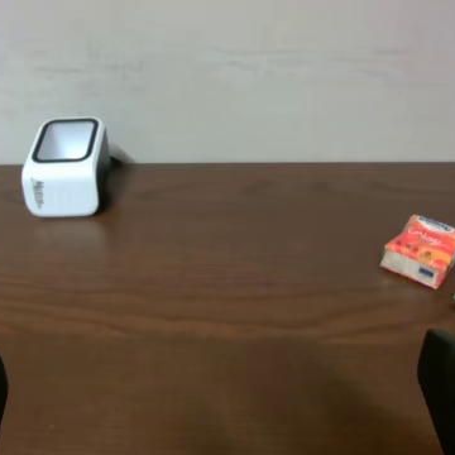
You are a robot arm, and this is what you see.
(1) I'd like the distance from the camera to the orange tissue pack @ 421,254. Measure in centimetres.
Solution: 36.8 centimeters
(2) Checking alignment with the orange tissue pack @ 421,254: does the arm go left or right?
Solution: right
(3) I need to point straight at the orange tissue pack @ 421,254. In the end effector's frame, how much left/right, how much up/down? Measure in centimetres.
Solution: right by 19.6 centimeters, then down by 10.5 centimeters
